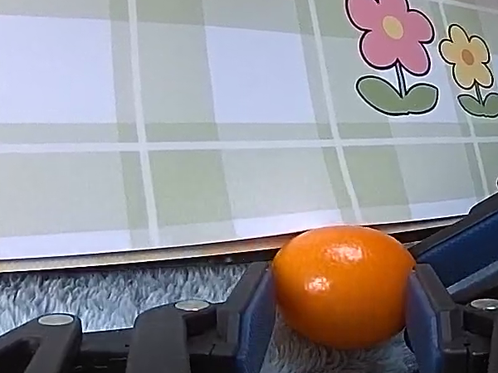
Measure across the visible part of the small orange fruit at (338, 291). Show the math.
Actual size ≈ 3.3 cm
Edge pixels: (330, 347), (349, 225)
Size in the image = √((349 - 330)² + (347 - 225)²) = 123 px
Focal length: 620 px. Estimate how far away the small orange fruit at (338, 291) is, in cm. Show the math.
Distance = focal length × actual size / size in the image = 620 × 3.3 / 123 = 16.6 cm
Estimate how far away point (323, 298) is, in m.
0.15
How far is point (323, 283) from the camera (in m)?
0.15
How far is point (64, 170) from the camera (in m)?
0.15
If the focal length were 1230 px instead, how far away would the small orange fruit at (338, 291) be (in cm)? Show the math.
Distance = focal length × actual size / size in the image = 1230 × 3.3 / 123 = 33.0 cm
